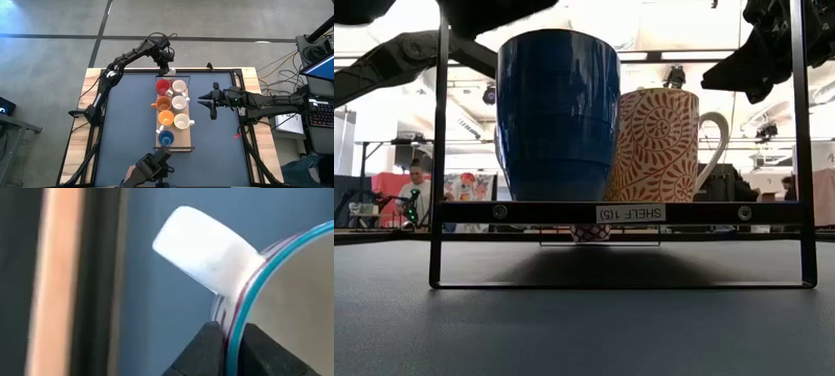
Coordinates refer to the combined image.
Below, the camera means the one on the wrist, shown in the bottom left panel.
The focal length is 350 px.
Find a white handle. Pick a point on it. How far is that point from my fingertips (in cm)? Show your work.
Where the fingertips would meet: at (230, 338), depth ≈ 11.0 cm
White handle: at (201, 253), depth ≈ 10.1 cm
Forward = object depth − fingertip depth = 10.1 − 11.0 = -0.9 cm
Right of the fingertips ≈ -0.9 cm
Down from the fingertips ≈ -2.6 cm
Total distance = √(forward² + right² + down²) = √((-0.9)² + (-0.9)² + (-2.6)²) = 2.9 cm
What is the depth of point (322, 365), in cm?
13.6
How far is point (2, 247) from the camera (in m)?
0.70
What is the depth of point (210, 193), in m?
0.21
